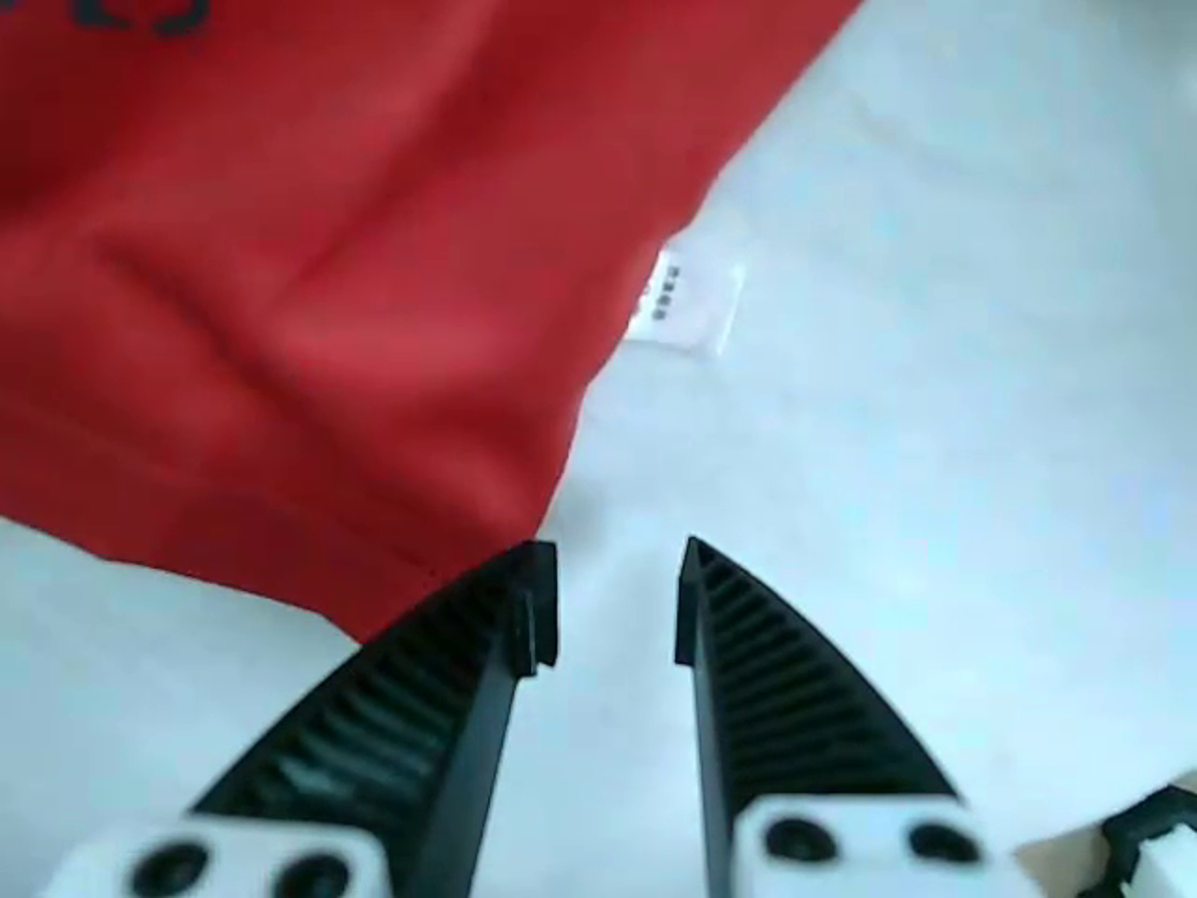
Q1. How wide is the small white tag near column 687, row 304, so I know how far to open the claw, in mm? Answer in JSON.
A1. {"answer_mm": 14}

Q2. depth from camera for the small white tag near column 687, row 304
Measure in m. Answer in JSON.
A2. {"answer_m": 0.124}

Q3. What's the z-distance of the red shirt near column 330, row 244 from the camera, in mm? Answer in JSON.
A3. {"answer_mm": 118}

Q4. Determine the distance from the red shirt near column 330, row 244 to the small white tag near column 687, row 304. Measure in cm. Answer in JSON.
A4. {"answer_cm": 5.1}

